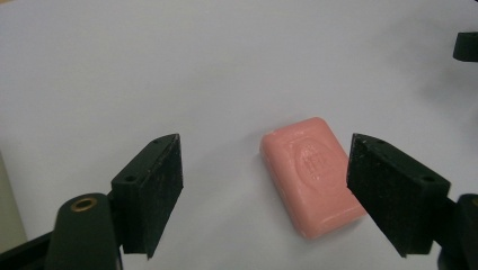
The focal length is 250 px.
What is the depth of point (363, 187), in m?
0.090
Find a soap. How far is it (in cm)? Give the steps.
Pixel: (312, 171)
Endpoints: (290, 125), (337, 227)
Apparent span = sqrt((337 - 290)**2 + (227 - 125)**2) = 112 px
Real span ~ 7.5 cm
Distance from the camera = focal length * real span / apparent span = 250 * 7.5 / 112 = 16.7 cm
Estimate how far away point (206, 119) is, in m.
0.212
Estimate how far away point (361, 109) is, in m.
0.225
